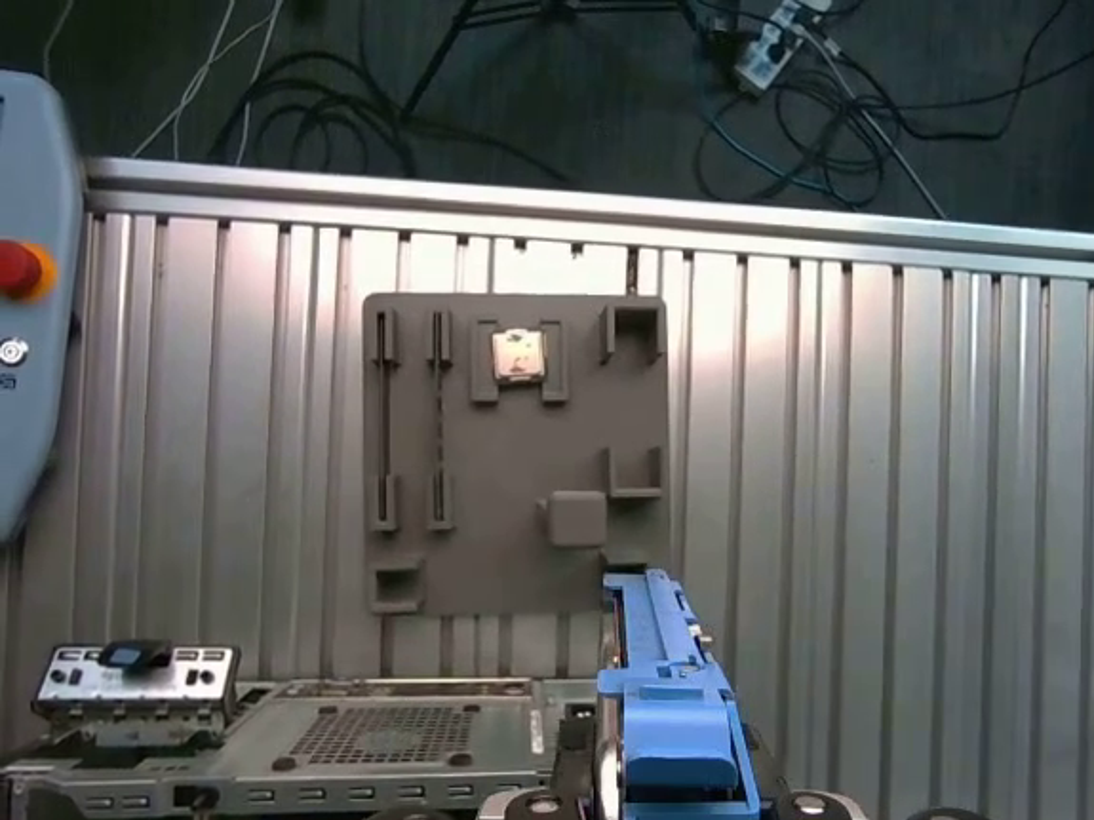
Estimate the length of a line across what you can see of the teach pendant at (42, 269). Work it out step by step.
Actual size ≈ 25.1 cm
Opposite edges: (42, 82), (42, 486)
Apparent size = 486 − 82 = 404 px
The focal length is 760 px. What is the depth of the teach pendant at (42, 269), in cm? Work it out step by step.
Depth = focal length × actual size / apparent size = 760 × 25.1 / 404 = 47.2 cm
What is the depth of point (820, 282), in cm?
55.4
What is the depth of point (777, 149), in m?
1.428
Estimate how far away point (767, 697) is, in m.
0.539
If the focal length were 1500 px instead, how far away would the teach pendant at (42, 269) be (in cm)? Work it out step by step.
Depth = focal length × actual size / apparent size = 1500 × 25.1 / 404 = 93.2 cm
